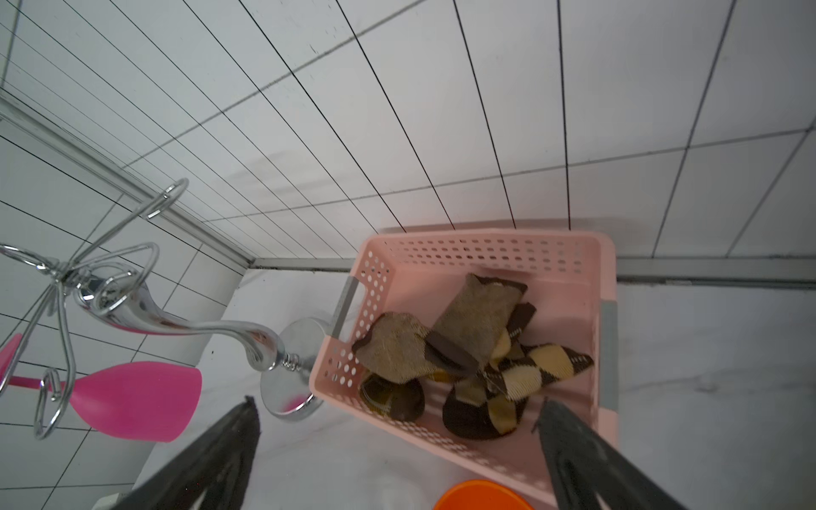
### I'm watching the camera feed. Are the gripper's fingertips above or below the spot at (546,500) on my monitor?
Above.

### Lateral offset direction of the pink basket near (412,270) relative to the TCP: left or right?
right

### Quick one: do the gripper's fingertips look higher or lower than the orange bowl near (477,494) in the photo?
Higher.

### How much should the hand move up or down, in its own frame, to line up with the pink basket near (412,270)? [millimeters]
down: 133

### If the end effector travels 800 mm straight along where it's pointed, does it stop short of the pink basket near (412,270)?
No.

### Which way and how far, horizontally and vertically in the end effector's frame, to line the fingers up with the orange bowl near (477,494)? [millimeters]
right: 68 and down: 192

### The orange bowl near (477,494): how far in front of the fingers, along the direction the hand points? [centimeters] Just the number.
7.0

